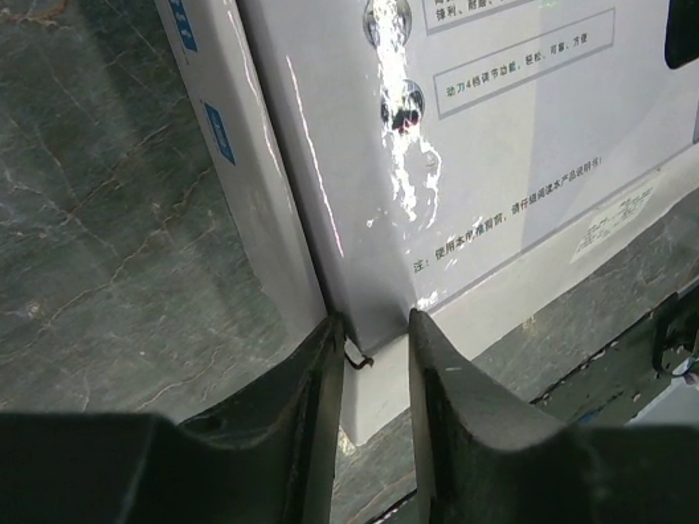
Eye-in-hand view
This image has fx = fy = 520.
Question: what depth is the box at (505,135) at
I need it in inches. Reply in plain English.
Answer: The camera is separated from the box at (505,135) by 5.7 in.

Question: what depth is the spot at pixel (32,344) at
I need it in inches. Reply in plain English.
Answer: The camera is separated from the spot at pixel (32,344) by 6.7 in.

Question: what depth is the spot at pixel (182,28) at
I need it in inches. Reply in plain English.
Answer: The camera is separated from the spot at pixel (182,28) by 5.2 in.

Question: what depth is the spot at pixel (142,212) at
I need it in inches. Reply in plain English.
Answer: The camera is separated from the spot at pixel (142,212) by 6.8 in.

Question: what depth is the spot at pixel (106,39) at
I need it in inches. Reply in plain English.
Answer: The camera is separated from the spot at pixel (106,39) by 5.8 in.

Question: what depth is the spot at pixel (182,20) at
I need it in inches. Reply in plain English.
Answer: The camera is separated from the spot at pixel (182,20) by 5.0 in.

